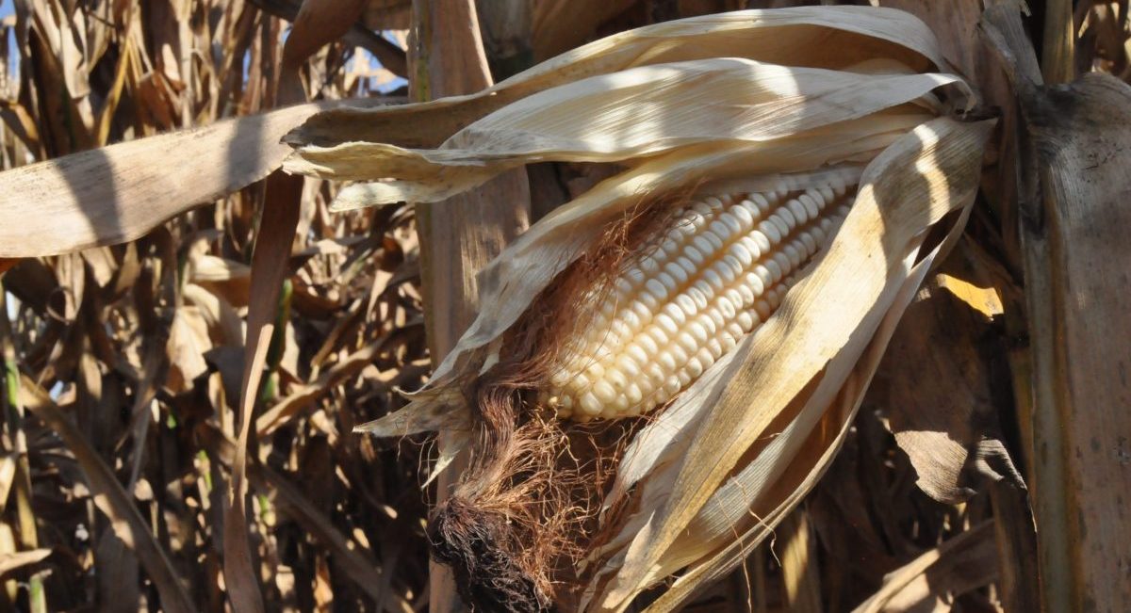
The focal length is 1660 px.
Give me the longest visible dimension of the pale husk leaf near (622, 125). 228 millimeters
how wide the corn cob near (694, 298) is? 46 millimeters
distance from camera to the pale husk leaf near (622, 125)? 575 millimeters
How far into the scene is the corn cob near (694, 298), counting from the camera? 554 millimeters
